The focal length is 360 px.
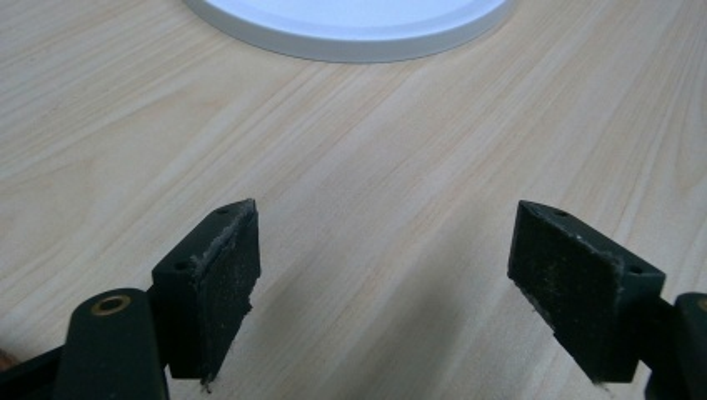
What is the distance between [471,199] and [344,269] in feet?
0.183

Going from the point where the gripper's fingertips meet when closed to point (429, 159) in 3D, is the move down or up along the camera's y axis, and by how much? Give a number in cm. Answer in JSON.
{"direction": "up", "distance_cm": 2.4}

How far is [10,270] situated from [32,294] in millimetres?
12

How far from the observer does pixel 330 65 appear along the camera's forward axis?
6.57 inches

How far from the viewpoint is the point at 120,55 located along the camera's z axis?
0.162 meters

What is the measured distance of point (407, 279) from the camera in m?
0.122

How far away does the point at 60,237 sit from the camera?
12.2cm

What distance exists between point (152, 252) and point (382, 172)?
0.086 m

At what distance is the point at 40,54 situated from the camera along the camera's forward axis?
16.0 centimetres

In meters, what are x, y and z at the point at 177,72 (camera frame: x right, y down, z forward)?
(-0.078, -0.057, 0.159)

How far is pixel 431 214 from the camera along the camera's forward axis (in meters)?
0.134

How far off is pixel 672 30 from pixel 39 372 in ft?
0.951

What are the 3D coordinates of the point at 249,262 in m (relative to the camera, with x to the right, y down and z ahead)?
(-0.025, 0.015, 0.087)

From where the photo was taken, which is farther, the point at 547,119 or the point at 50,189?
the point at 547,119

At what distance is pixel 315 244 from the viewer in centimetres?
12.6

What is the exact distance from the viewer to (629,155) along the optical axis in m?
0.154

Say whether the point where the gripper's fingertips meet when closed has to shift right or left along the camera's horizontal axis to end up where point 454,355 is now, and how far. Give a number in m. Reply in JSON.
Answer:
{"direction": "right", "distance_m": 0.022}

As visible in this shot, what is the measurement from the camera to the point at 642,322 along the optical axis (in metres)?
0.066

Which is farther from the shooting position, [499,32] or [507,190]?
[499,32]

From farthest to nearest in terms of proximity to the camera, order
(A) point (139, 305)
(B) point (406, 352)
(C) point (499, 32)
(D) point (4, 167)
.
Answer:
(C) point (499, 32) > (D) point (4, 167) > (B) point (406, 352) > (A) point (139, 305)

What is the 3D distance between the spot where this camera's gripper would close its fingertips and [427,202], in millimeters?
30

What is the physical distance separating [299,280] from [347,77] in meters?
0.095

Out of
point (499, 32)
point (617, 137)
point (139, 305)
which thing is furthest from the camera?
point (499, 32)

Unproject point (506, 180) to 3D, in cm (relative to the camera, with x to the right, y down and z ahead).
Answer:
(6.0, -0.8, 14.4)

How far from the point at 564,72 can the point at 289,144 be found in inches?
5.43

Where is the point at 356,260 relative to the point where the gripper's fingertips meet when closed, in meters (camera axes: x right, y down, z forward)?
(-0.009, 0.013, 0.011)
